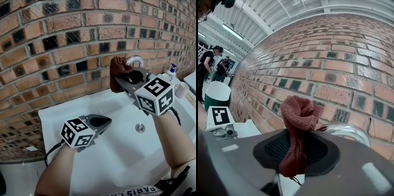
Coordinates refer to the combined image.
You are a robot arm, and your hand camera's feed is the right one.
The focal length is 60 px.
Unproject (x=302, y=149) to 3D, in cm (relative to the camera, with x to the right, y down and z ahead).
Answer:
(1.1, 8.8, 8.7)

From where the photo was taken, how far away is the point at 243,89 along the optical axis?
2.065 ft

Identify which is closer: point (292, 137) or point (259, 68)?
point (292, 137)

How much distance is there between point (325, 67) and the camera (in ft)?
0.721

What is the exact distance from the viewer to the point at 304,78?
252mm

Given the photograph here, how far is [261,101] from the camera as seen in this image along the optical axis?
351 millimetres

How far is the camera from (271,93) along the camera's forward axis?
0.326 meters

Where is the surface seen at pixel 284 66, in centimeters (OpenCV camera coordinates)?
(-6.8, -18.2, 33.8)

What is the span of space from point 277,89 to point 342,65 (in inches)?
12.27

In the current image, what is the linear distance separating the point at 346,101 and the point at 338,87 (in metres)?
0.053

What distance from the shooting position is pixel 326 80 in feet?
0.670

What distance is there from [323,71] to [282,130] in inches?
9.36

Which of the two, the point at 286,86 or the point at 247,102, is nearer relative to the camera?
the point at 286,86

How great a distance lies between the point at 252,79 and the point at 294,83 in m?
0.537

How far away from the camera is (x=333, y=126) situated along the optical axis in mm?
87

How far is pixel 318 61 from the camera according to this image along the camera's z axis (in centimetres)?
24.3

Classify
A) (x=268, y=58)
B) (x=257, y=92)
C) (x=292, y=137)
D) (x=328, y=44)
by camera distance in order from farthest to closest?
(x=268, y=58), (x=257, y=92), (x=328, y=44), (x=292, y=137)
